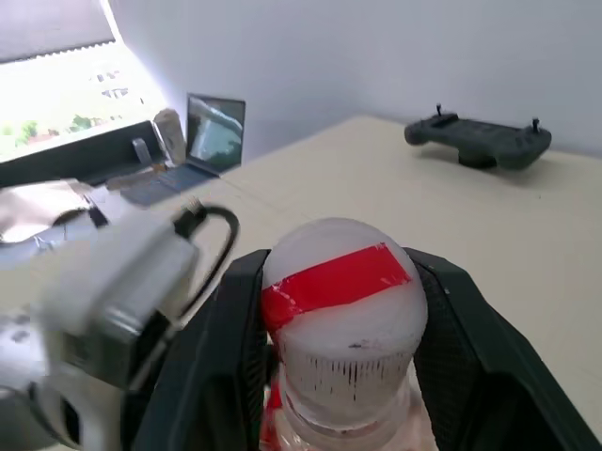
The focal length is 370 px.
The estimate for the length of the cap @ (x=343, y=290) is 5cm.
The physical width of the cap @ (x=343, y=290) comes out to 3cm.
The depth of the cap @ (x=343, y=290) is 7cm.
